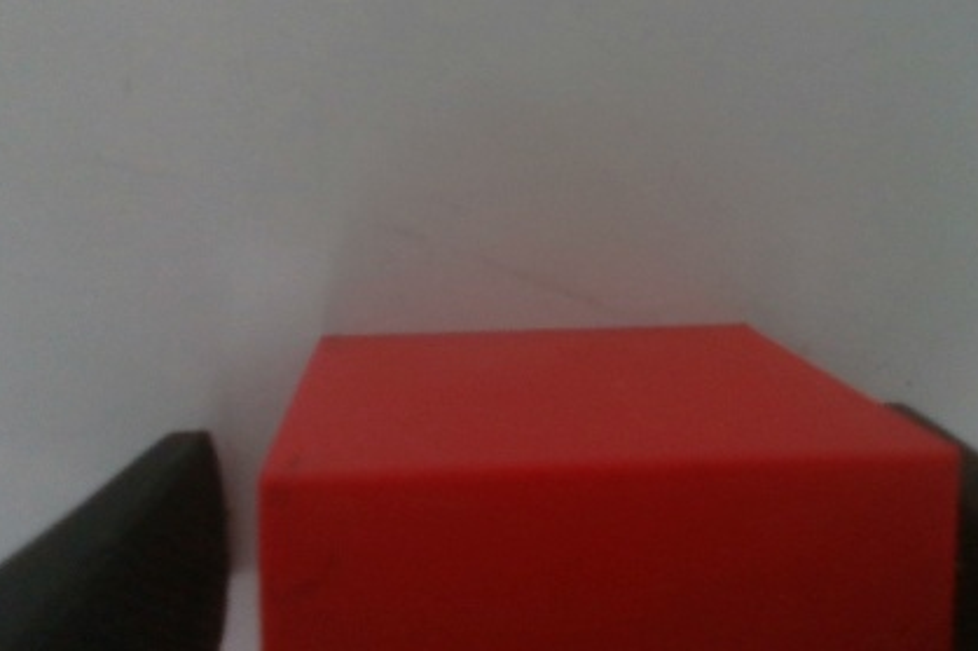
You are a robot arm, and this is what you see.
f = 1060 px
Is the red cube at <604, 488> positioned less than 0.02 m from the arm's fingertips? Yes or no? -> no
